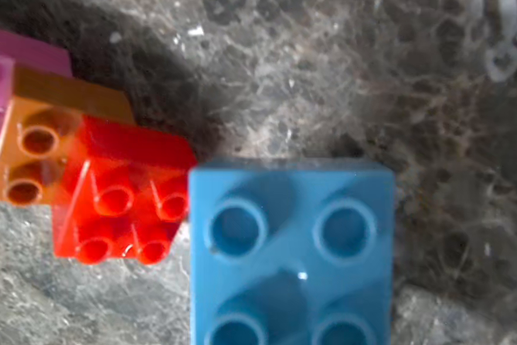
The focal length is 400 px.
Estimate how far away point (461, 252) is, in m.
0.109
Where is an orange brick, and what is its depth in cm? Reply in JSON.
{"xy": [51, 100], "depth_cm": 10.5}
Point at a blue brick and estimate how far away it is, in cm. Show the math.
Location: (289, 225)
Edges: (191, 269), (391, 270)
Size in pixels = √((391 - 191)² + (270 - 269)²) = 200 px
True size ≈ 3.4 cm
Depth = focal length × true size / size in pixels = 400 × 3.4 / 200 = 6.8 cm
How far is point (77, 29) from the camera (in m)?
0.131
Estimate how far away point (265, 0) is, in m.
0.110
